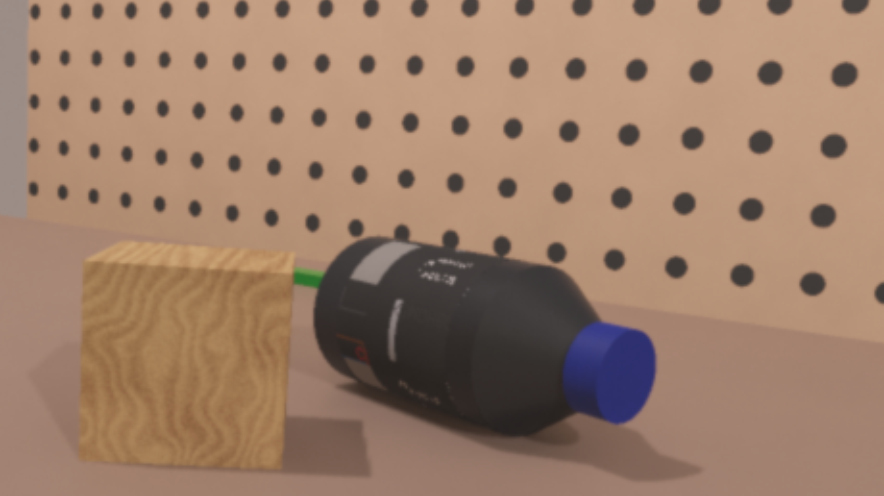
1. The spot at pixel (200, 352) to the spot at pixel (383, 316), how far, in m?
0.086
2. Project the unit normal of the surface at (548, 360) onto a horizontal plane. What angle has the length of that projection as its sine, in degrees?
82
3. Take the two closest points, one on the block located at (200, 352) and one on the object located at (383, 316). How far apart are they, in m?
0.030
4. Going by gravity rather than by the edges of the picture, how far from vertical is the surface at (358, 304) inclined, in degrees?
14
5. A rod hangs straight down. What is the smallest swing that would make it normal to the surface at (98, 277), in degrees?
90
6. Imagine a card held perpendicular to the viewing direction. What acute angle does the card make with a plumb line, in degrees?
5
